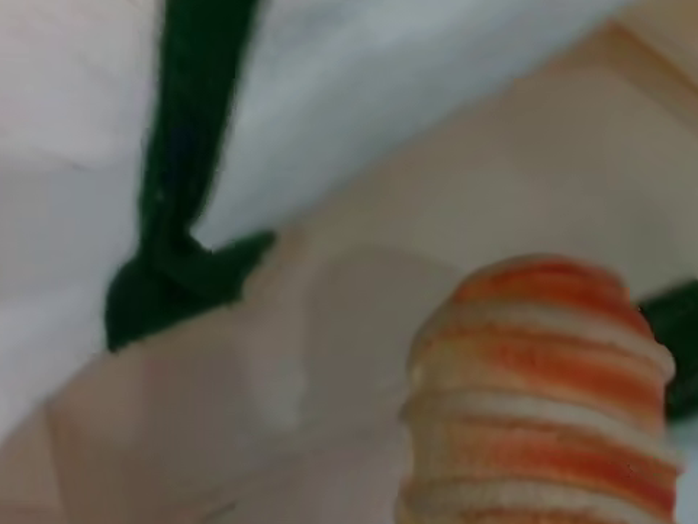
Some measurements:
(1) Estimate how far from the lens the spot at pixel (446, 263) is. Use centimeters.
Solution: 31 cm
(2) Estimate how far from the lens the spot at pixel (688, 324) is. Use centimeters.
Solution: 29 cm
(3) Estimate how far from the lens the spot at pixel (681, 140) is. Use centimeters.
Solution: 35 cm
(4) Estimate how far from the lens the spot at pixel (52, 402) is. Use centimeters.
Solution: 28 cm
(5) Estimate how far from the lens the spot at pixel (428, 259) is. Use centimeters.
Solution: 31 cm
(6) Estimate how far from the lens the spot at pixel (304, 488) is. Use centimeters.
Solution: 27 cm
